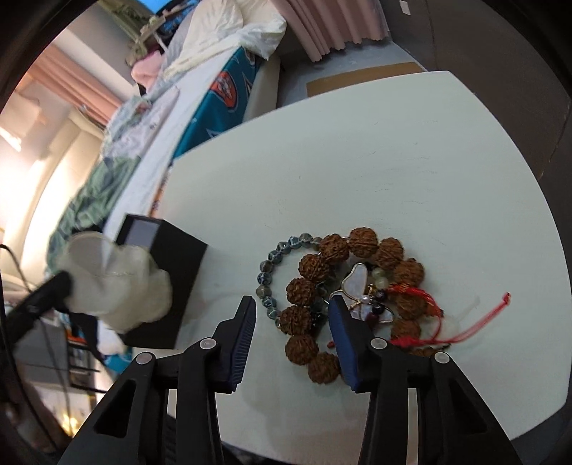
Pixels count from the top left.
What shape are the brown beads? Round and bumpy
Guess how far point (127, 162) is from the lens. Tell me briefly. The camera sees point (127, 162) at a depth of 0.470 meters.
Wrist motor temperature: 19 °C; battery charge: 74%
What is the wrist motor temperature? 19 °C
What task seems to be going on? The gripper seems to be about to pick up jewelry from the white table.
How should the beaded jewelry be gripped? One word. Gently
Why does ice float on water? Ice floats because it is less dense than liquid water.
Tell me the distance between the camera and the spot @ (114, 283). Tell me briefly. The depth of the spot @ (114, 283) is 0.111 meters.
